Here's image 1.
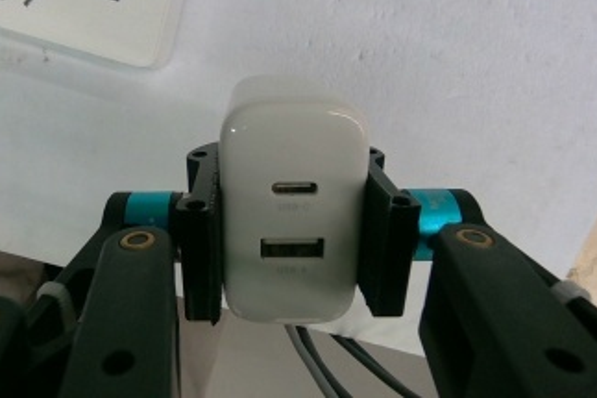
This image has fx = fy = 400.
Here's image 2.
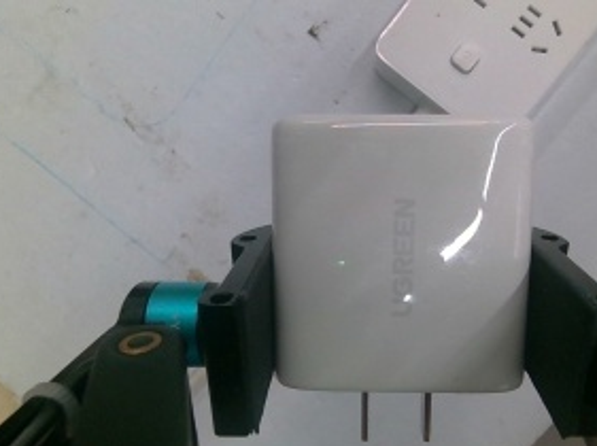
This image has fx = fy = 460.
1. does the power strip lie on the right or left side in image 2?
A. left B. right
B.
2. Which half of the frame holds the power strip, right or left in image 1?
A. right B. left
B.
